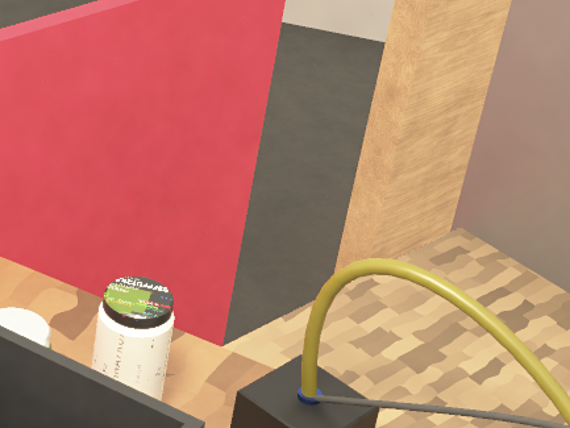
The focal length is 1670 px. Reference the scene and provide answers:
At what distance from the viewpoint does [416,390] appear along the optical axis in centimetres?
159.9

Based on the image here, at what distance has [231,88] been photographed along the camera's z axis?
1.971m

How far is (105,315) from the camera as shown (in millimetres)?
1429

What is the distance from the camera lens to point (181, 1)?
5.987 ft

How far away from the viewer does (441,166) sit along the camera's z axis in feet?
8.905

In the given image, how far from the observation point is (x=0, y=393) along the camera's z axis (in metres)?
1.310
